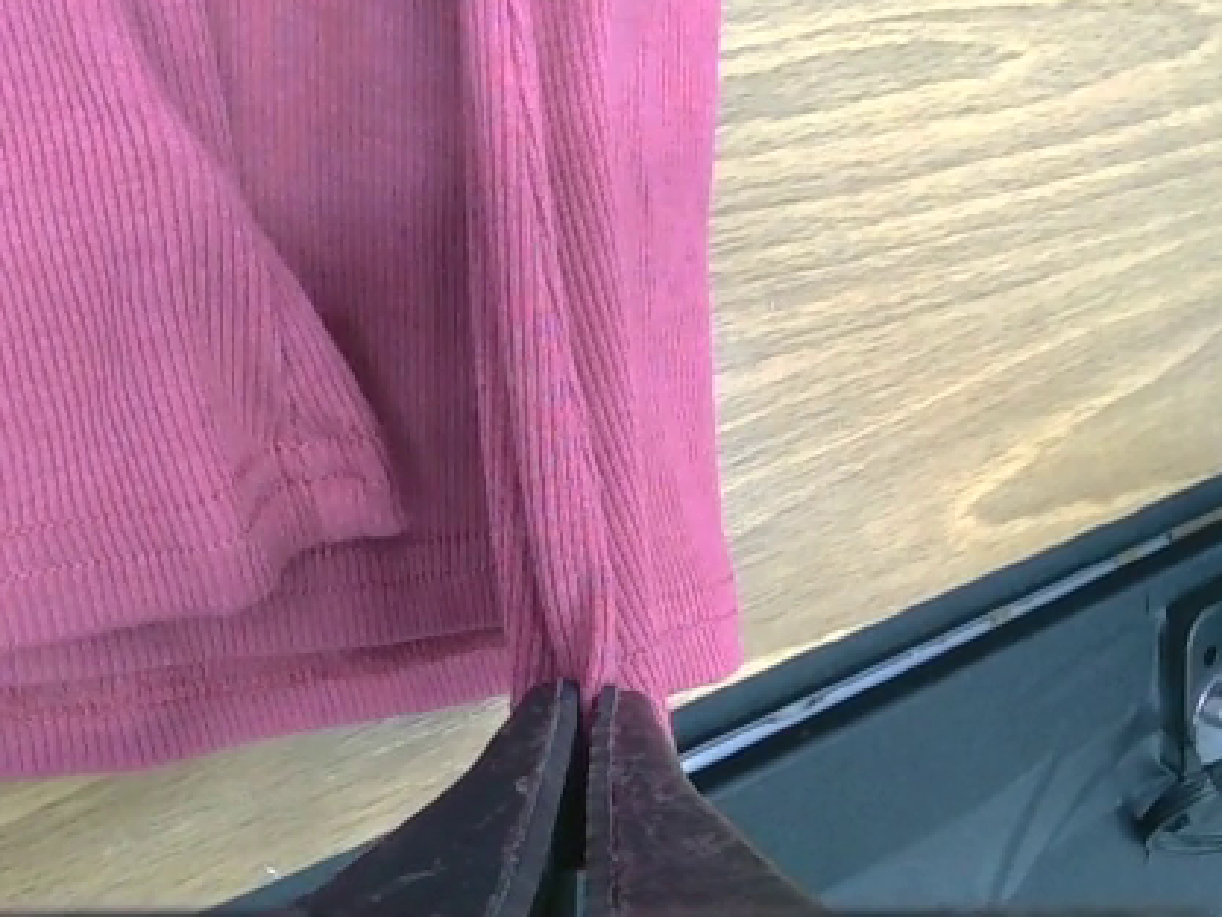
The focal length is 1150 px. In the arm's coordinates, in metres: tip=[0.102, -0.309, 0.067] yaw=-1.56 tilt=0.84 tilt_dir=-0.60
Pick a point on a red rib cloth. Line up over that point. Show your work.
Red rib cloth: at (200, 323)
Where the gripper would land: (458, 638)
Error right in the image ~ -0.035 m
Error up in the image ~ 0.050 m
Image right, in the arm's axes = (cos(yaw), sin(yaw)) = (cos(-1.56), sin(-1.56)) = (0.011, -1.000)
Image up, in the arm's axes = (-sin(yaw), cos(yaw)) = (1.000, 0.011)
Move = error right * image right + error up * image up = -0.035 * (0.011, -1.000) + 0.050 * (1.000, 0.011) = (0.050, 0.036) m
Goal = tip + move = (0.102, -0.309) + (0.050, 0.036) = (0.152, -0.273) m
Distance to move = sqrt(0.050**2 + 0.036**2) = 0.062 m
Lined up before the move (within 0.02 m)? 0.062 >= 0.02, so no
